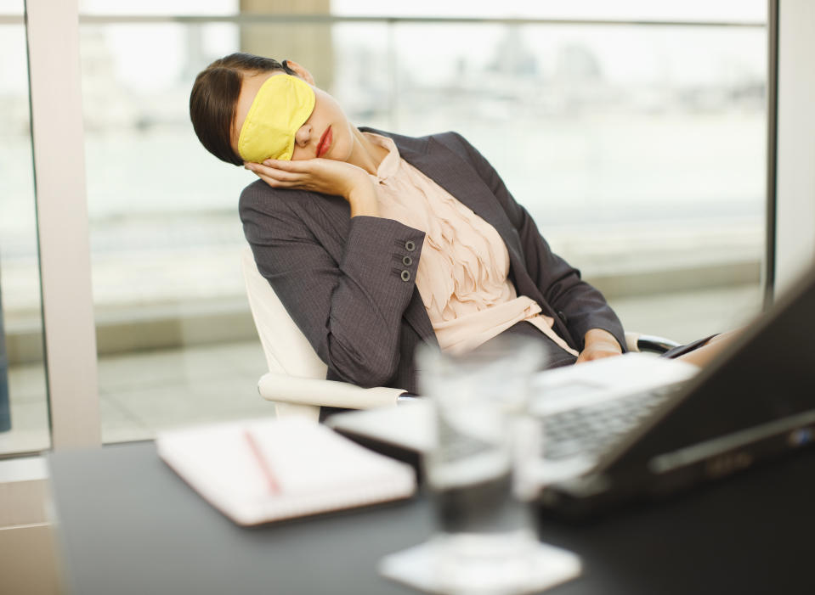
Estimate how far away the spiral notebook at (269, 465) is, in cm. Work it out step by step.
Opposite edges: (156, 440), (416, 487)
Physical size across the line of sight ≈ 22.9 cm
Apparent size = √((416 - 156)² + (487 - 440)²) = 264 px
Focal length ≈ 860 px
Depth = focal length · physical size / apparent size = 860 · 22.9 / 264 = 74.6 cm
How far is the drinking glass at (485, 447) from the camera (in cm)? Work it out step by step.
Opposite edges: (493, 339), (499, 533)
Physical size across the line of sight ≈ 13.1 cm
Apparent size = √((499 - 493)² + (533 - 339)²) = 194 px
Depth = focal length · physical size / apparent size = 860 · 13.1 / 194 = 58.1 cm
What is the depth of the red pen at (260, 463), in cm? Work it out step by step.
Opposite edges: (246, 430), (278, 495)
Physical size across the line of sight ≈ 6.4 cm
Apparent size = √((278 - 246)² + (495 - 430)²) = 72 px
Depth = focal length · physical size / apparent size = 860 · 6.4 / 72 = 76.4 cm
